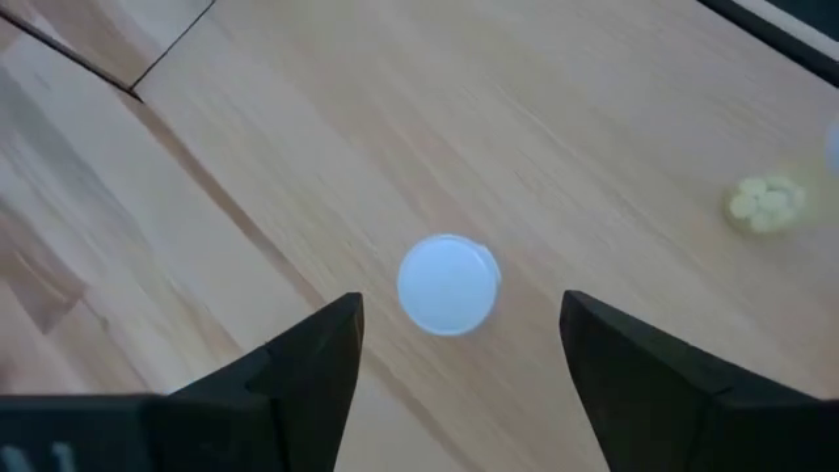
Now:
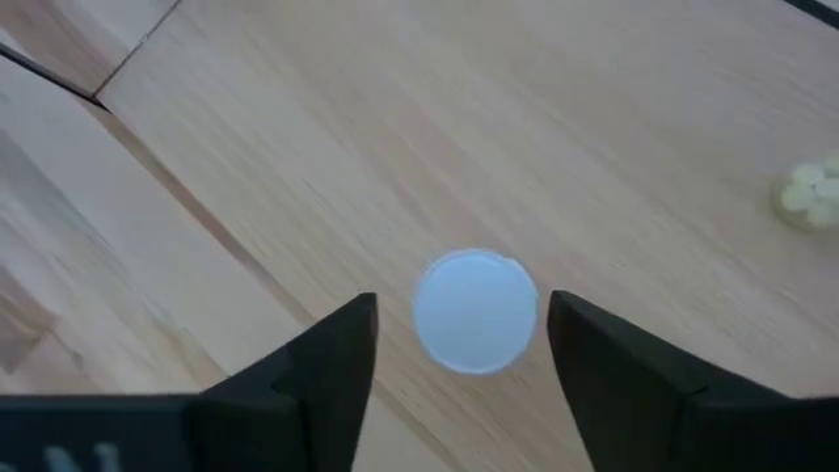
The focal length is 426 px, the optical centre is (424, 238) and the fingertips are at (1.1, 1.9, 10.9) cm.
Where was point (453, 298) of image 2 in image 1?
[430, 273]
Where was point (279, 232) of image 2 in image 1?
[291, 217]
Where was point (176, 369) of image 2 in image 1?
[192, 338]
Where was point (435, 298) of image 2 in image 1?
[416, 272]
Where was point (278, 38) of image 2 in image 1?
[296, 42]
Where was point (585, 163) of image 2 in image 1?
[560, 165]
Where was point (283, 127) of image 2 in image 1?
[297, 124]
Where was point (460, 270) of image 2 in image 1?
[437, 250]
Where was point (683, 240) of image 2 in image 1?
[643, 238]
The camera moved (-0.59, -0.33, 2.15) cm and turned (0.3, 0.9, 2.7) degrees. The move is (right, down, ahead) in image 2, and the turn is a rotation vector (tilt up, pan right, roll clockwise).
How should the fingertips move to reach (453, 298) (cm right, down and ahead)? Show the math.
Same point in image 1: (430, 273)
Lens distortion: small
With the camera's turn undone = (430, 273) rotated by (-0.3, -0.9, -2.7) degrees = (425, 275)
Shift in x = 425 - 453 = -28 px
Pixels from centre = 425 - 424 = 1 px
Depth = (focal length · move right - pixels from centre · move ahead) / shift = (426 · (-0.59) - 1 · 2.15) / (-28) = (-251.34 - 2.15) / (-28) = -253.49 / (-28) = 9.1 cm
Right of the camera = (x - centre x) · depth / focal length = (453 - 424) · 9.1 / 426 = 0.6 cm
Down from the camera = (y - centre y) · depth / focal length = (298 - 238) · 9.1 / 426 = 1.3 cm
From the fingertips = (right, down, depth) - fingertips = (0.6, 1.3, 9.1) - (1.1, 1.9, 10.9) = (-0.5, -0.6, -1.8) cm
Between the fingers? maybe
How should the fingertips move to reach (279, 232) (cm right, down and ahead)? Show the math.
Same point in image 1: (291, 217)
Lens distortion: small
With the camera's turn undone = (291, 217) rotated by (-0.3, -0.9, -2.7) degrees = (283, 226)
Shift in y = 226 - 232 = -6 px, too small to triangulate
Depth ≈ 16.8 cm
Right of the camera = (x - centre x) · depth / focal length = (279 - 424) · 16.8 / 426 = -5.7 cm
Down from the camera = (y - centre y) · depth / focal length = (232 - 238) · 16.8 / 426 = -0.2 cm
From the fingertips = (right, down, depth) - fingertips = (-5.7, -0.2, 16.8) - (1.1, 1.9, 10.9) = (-6.8, -2.1, 5.9) cm
Between the fingers? no
